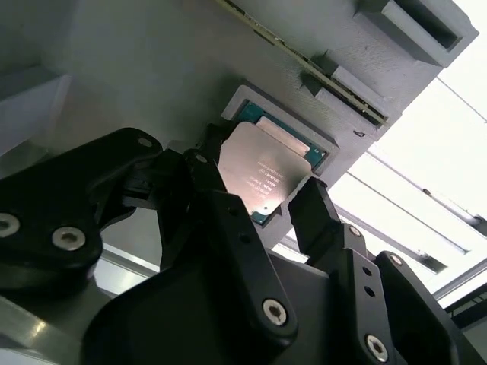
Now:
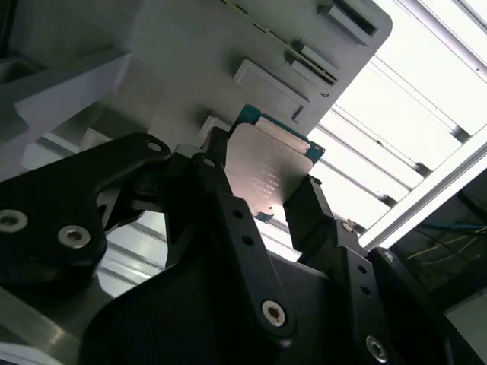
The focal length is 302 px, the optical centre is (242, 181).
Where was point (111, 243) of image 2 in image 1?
hidden
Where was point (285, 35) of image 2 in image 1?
[304, 47]
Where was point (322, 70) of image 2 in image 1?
[363, 103]
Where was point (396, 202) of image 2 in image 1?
[445, 266]
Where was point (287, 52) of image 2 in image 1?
[306, 72]
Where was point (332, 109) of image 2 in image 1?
[368, 151]
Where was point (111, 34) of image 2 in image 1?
[36, 45]
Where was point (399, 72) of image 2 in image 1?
[468, 100]
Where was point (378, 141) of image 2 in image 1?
[425, 190]
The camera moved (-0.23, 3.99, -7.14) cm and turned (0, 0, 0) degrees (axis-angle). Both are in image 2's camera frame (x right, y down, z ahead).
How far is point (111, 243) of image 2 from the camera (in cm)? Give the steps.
Same point in image 1: hidden, so can't triangulate
Estimated depth ≈ 31.0 cm
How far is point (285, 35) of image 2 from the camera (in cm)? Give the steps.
Same point in image 1: (304, 47)
Lens distortion: small
With the camera's turn undone = (304, 47) rotated by (0, 0, 0) degrees = (304, 47)
Parallax in x = 304 − 285 = 19 px
Pixels from centre = 304 − 242 = 62 px
Depth = (focal length × move right − pixels from centre × move ahead) ÷ parallax = (302 × (-0.23) − 62 × (-7.14)) ÷ 19 = (-69.46 − (-442.68)) ÷ 19 = 373.22 ÷ 19 = 19.6 cm
